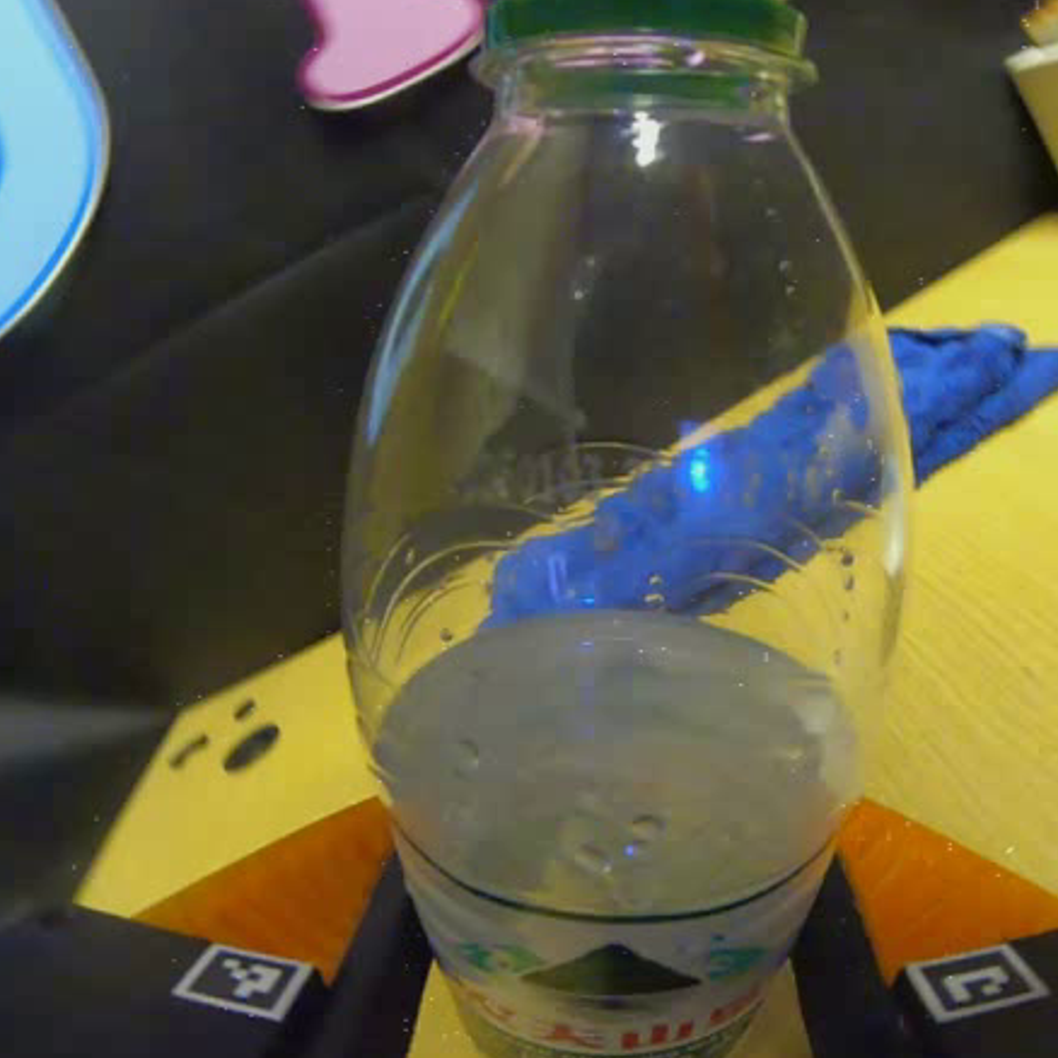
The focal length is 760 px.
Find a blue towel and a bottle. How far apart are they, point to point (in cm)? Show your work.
Blue towel: pixel (718, 515), depth ≈ 7.2 cm
Bottle: pixel (631, 472), depth ≈ 7.2 cm
Gap across the image ≈ 1.0 cm
Depth gap = 7.2 − 7.2 = 0.0 cm
Straight-line distance = √(gap across the image² + depth gap²) = √(1.0² + 0.0²) = 1.0 cm
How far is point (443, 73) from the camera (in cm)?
38.0
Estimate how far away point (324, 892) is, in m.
0.088
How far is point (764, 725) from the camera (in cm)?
7.4
